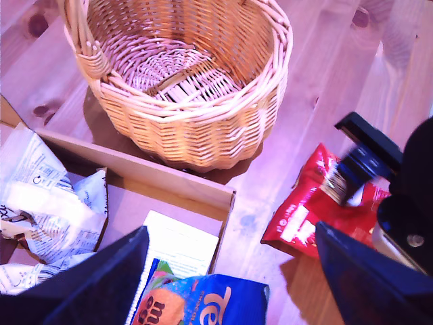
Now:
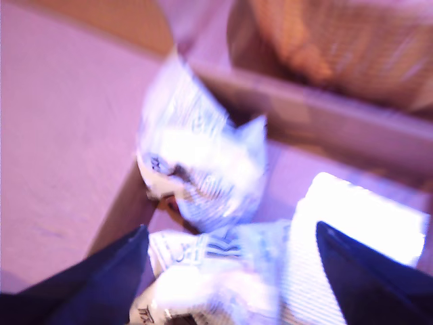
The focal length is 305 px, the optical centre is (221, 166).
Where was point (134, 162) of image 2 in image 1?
out of view
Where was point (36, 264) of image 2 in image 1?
out of view
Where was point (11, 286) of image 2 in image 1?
out of view
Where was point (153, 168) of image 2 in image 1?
[2, 216]
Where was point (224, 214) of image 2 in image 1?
[62, 248]
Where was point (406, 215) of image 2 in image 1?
[208, 238]
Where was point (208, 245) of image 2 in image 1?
[40, 272]
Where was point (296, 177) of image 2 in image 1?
[134, 214]
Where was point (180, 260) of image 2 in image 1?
[17, 285]
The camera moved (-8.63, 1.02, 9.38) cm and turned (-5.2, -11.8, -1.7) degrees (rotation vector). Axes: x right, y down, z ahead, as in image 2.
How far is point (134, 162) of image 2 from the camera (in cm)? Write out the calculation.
Same point in image 1: out of view, so can't triangulate
Estimated depth ≈ 20.2 cm
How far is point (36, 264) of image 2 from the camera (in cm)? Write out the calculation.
Same point in image 1: out of view, so can't triangulate
Estimated depth ≈ 18.6 cm
